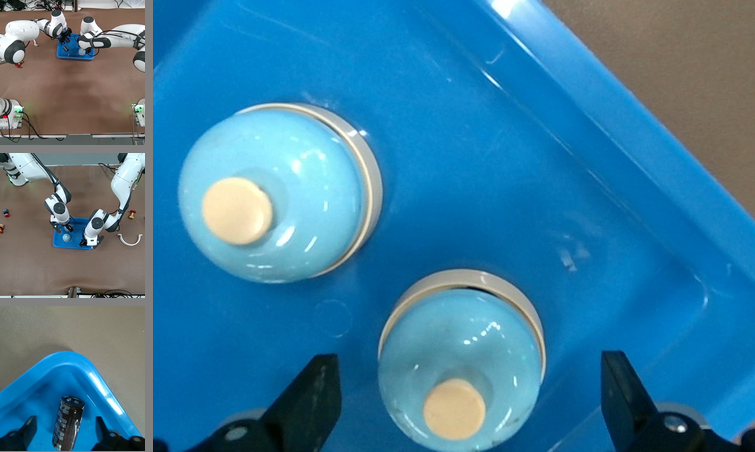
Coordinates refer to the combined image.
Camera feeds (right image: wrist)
Q: Say the move that gets the fingers lined up with the free bell seen at [278, 193]. Use m.
A: 0.055 m left, 0.064 m up
